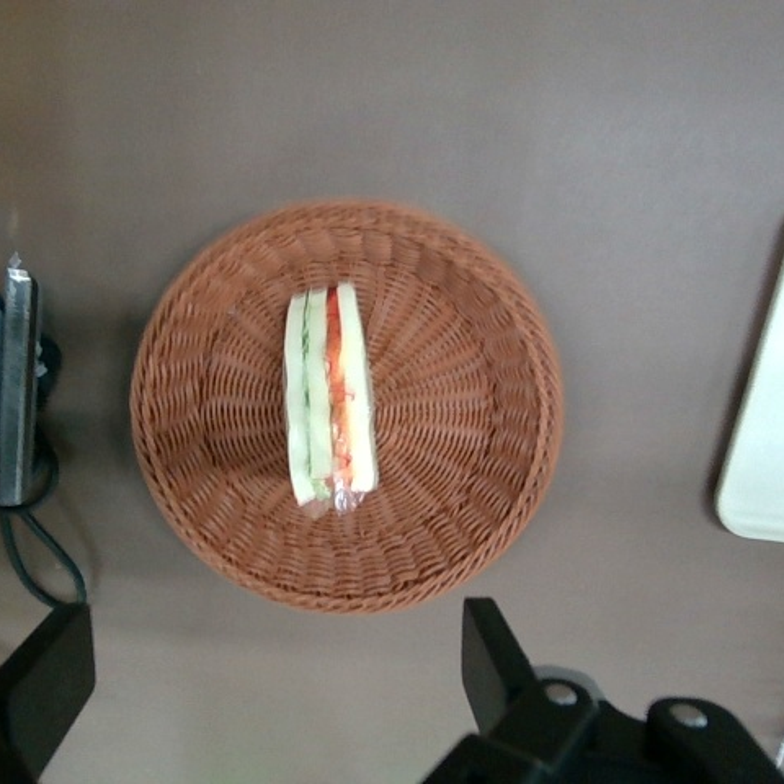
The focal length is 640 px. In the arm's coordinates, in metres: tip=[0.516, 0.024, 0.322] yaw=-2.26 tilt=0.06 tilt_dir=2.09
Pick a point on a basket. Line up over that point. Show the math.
Basket: pixel (459, 343)
Where the gripper would land: (345, 406)
Error right in the picture ≈ 0.079 m
Error up in the picture ≈ 0.026 m
Picture right, in the arm's axes = (cos(yaw), sin(yaw)) = (cos(-2.26), sin(-2.26)) = (-0.636, -0.772)
Picture up, in the arm's axes = (-sin(yaw), cos(yaw)) = (0.772, -0.636)
Move = error right × picture right + error up × picture up = 0.079 × (-0.636, -0.772) + 0.026 × (0.772, -0.636) = (-0.030, -0.078) m
Goal = tip + move = (0.516, 0.024) + (-0.030, -0.078) = (0.486, -0.054) m
Length of the move = √((-0.030)² + (-0.078)²) = 0.084 m
Lined up already (within 0.02 m)? 0.084 ≥ 0.02, so no
